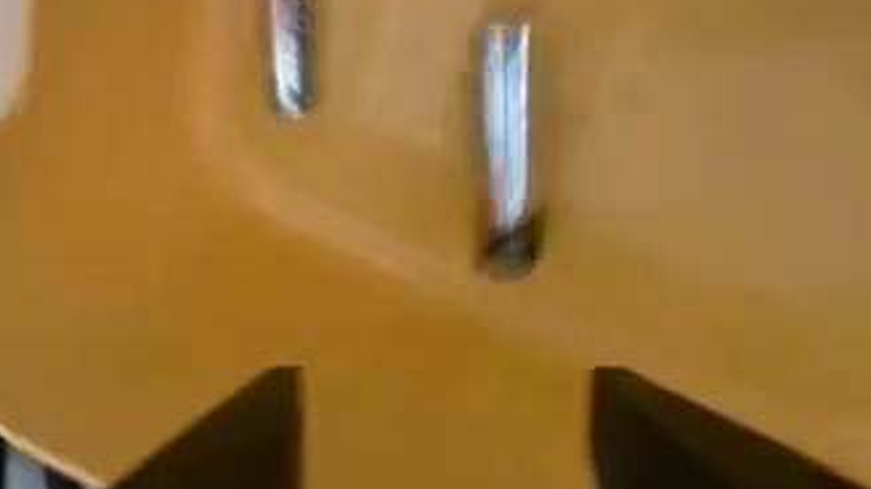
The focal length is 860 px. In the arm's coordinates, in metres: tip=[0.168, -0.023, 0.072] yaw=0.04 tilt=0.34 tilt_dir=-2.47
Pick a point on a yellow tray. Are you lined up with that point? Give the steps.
Yellow tray: pixel (787, 17)
Going straight down, the gripper lands at: (526, 160)
Gap right in the picture ≈ 0.043 m
Gap up in the picture ≈ 0.031 m
Picture right, in the arm's axes = (cos(yaw), sin(yaw)) = (cos(0.04), sin(0.04)) = (0.999, 0.040)
Picture up, in the arm's axes = (-sin(yaw), cos(yaw)) = (-0.040, 0.999)
Move = gap right × picture right + gap up × picture up = 0.043 × (0.999, 0.040) + 0.031 × (-0.040, 0.999) = (0.042, 0.033) m
New position = tip + move = (0.168, -0.023) + (0.042, 0.033) = (0.210, 0.010) m
Distance to move = √(0.042² + 0.033²) = 0.053 m
Lined up (within 0.02 m)? 0.053 ≥ 0.02, so no
